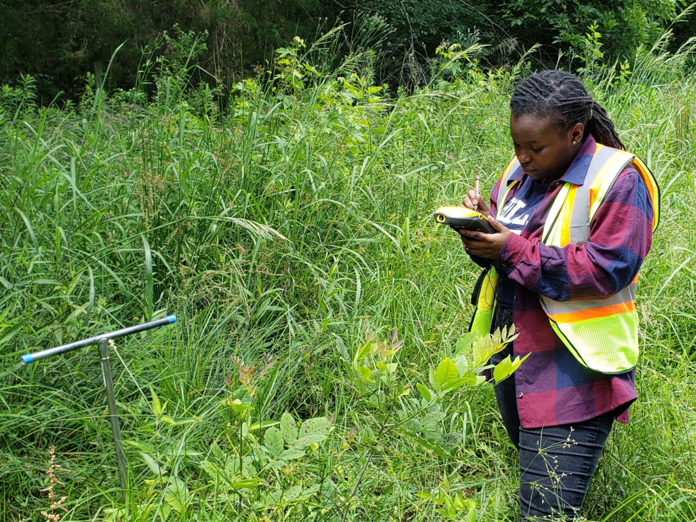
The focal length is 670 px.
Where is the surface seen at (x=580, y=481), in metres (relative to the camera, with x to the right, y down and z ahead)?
(0.64, 0.61, 1.82)

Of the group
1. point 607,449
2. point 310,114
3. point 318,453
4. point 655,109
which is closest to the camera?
point 318,453

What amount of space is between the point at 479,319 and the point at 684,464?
961 millimetres

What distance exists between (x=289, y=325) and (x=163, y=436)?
2.74ft

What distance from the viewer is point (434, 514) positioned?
219 centimetres

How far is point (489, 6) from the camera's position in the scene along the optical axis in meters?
9.49

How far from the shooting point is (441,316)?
3.15m

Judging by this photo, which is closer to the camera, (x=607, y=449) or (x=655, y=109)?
(x=607, y=449)

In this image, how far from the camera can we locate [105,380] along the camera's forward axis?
63.4 inches

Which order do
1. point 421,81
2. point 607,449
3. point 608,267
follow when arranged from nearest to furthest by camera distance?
point 608,267 → point 607,449 → point 421,81

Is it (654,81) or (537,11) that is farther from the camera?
(537,11)

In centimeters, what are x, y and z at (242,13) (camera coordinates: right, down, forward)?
(-118, -278, 764)

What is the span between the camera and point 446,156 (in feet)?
13.4

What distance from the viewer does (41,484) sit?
231 centimetres

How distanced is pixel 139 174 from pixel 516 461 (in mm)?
2035

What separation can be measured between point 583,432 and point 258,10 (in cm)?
706

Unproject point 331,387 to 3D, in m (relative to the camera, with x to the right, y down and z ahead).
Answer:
(-0.07, 0.53, 2.83)

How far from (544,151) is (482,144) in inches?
114

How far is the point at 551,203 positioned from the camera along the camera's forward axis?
1.87 meters

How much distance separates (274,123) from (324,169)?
416 mm

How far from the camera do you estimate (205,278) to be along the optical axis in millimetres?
2861

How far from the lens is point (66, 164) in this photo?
3.45m

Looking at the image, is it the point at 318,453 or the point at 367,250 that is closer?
the point at 318,453
